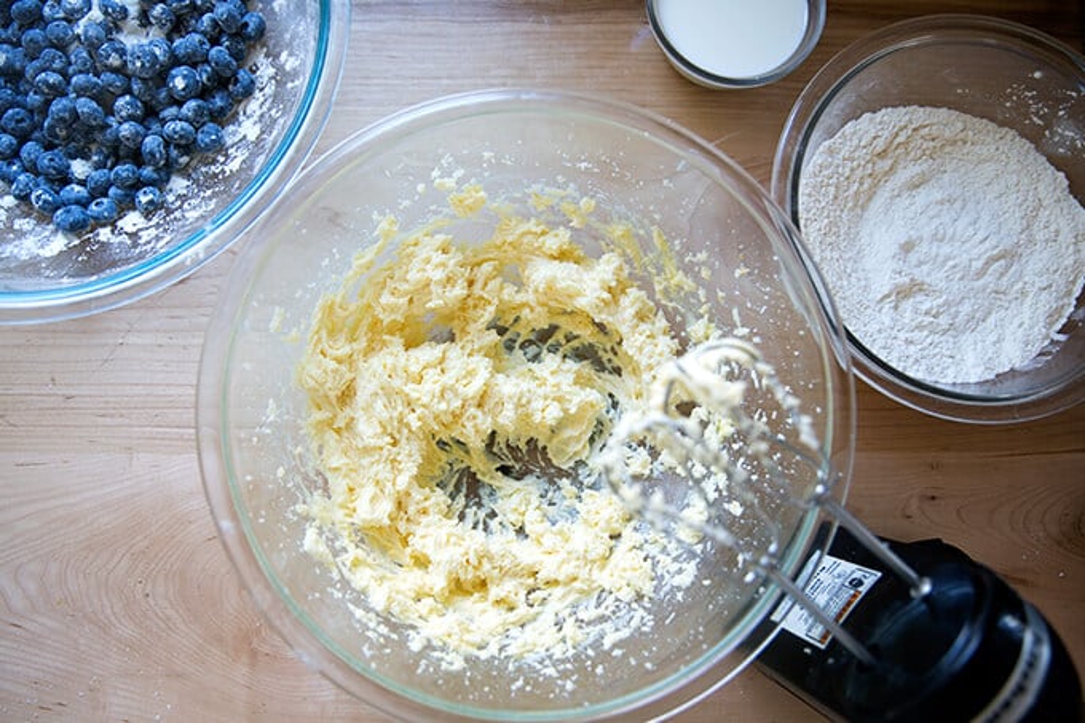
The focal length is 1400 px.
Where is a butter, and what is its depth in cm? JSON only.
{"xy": [485, 433], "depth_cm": 65.2}
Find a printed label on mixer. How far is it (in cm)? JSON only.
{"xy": [827, 596], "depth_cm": 61.0}
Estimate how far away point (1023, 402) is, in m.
0.65
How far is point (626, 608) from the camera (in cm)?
63.0
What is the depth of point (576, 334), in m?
0.68
